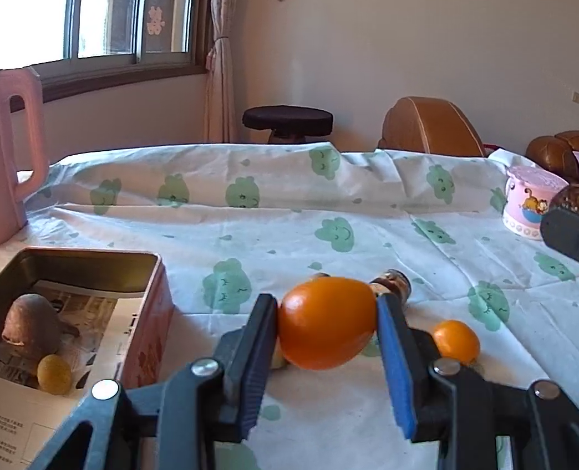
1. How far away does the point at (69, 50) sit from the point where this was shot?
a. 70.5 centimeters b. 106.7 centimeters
b.
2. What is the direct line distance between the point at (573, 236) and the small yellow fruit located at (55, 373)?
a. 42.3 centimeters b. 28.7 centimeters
b.
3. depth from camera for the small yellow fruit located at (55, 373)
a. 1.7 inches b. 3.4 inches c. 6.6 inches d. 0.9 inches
c.
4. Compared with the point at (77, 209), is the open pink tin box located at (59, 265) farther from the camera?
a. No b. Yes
a.
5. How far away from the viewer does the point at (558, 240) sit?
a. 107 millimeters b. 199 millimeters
a.
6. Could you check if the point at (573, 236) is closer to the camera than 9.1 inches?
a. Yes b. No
a.
